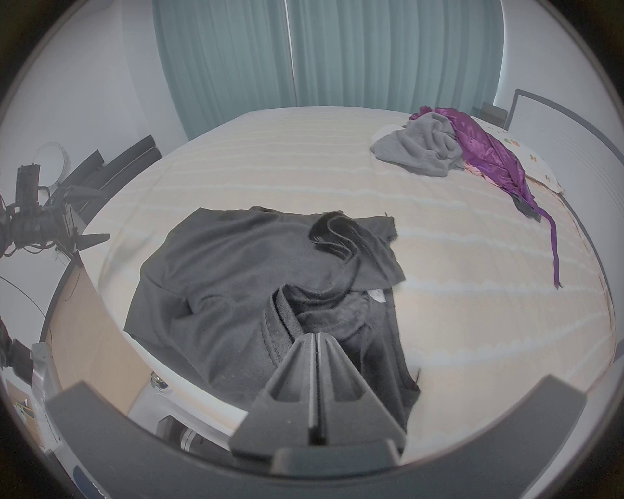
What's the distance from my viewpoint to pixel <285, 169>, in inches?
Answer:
About 12.8 in.
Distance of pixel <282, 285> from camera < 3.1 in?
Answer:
No.
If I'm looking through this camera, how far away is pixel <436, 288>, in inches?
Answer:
About 6.1 in.
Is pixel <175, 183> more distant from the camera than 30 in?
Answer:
No.
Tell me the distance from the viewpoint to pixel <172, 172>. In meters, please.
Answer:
About 0.430 m.
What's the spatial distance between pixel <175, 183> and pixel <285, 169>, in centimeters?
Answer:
About 32.1 cm.
